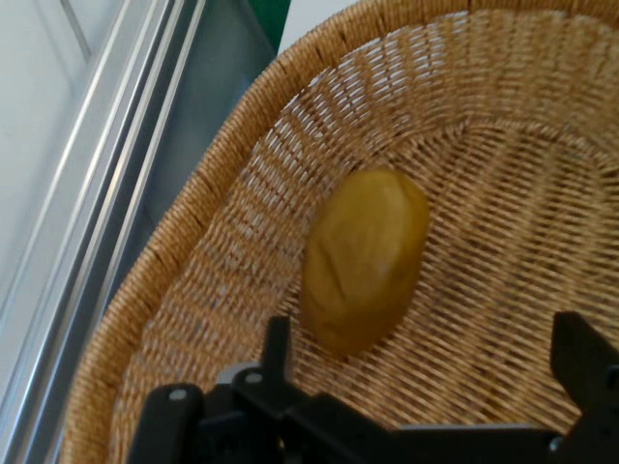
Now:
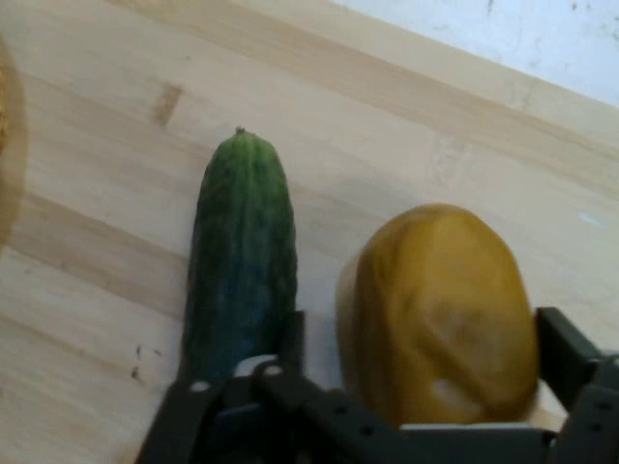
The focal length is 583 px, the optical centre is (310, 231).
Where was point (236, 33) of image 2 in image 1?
out of view
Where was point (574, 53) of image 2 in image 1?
out of view
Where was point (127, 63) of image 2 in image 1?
out of view
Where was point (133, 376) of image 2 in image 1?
out of view
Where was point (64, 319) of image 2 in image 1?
out of view
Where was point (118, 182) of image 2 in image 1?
out of view
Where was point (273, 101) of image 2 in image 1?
out of view
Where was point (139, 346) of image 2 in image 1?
out of view
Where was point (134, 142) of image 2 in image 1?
out of view
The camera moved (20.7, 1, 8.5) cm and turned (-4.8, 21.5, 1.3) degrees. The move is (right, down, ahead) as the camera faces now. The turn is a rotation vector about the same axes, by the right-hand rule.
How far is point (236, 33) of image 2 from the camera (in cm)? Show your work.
Match in image 1: out of view, so can't triangulate
Depth by eye ≈ 28.3 cm
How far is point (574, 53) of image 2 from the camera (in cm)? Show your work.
Match in image 1: out of view, so can't triangulate
Depth by eye ≈ 29.4 cm
